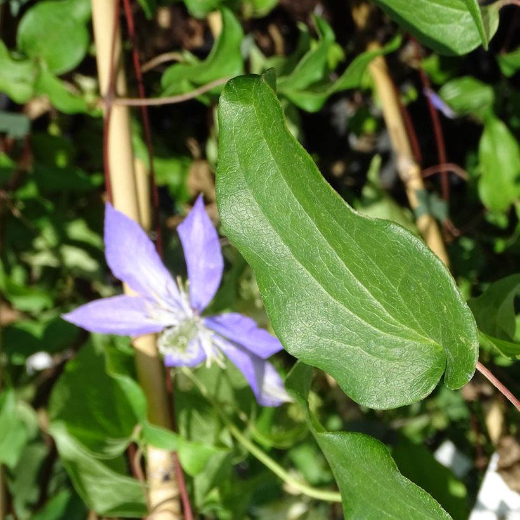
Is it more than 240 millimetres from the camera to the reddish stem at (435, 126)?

Yes

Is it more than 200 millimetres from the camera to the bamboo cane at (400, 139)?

Yes

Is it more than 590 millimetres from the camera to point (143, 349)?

No

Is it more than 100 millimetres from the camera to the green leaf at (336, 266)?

Yes

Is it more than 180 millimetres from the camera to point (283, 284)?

Yes

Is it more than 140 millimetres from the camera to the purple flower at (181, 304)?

Yes

